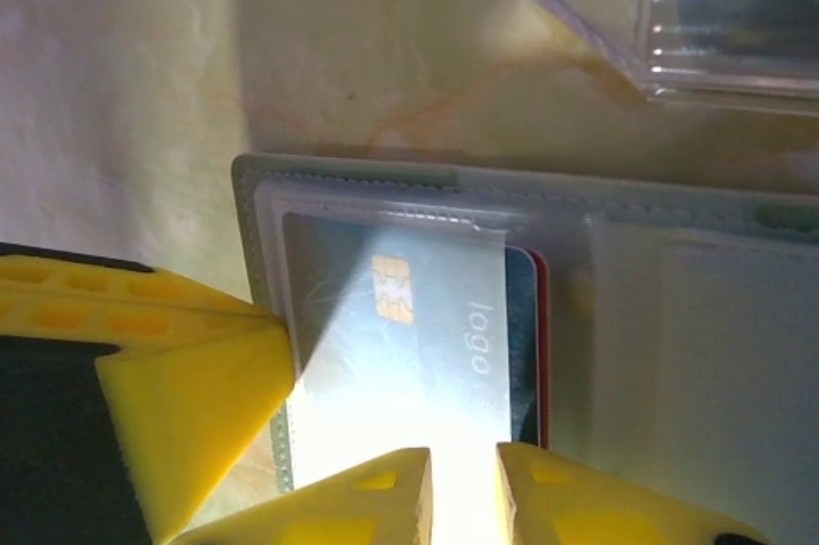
Which has fewer pixel columns between it and the image's left edge: the red card at (540,345) or the blue card at (415,329)?

the blue card

If a tool must reach the blue card at (415,329) from the side not facing the red card at (540,345), is that left or right, from the camera's view?

left

